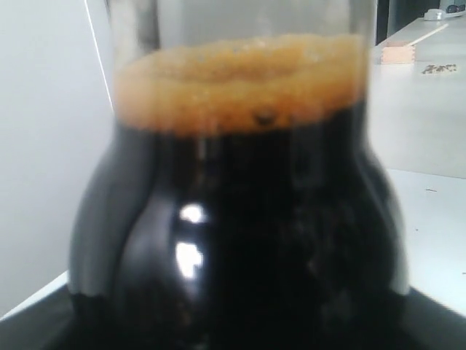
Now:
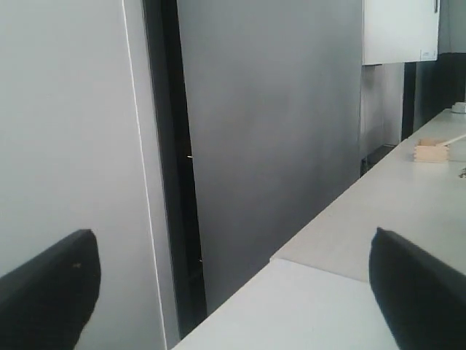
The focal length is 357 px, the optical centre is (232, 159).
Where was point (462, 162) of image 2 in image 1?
[427, 61]
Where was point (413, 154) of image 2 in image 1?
[381, 57]
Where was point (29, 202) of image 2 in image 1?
out of view
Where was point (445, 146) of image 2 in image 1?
[412, 46]
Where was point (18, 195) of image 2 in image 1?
out of view
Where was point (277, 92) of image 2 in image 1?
out of view
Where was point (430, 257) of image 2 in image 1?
on the gripper
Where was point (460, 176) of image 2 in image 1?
[423, 73]
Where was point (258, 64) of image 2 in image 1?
out of view
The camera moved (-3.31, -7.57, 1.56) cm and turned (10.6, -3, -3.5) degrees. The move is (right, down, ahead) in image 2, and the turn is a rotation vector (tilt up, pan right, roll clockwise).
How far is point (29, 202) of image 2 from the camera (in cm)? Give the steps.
Match in image 1: out of view, so can't triangulate
Depth ~ 69.8 cm
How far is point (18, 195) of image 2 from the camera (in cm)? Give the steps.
Match in image 1: out of view, so can't triangulate
Depth ~ 68.1 cm
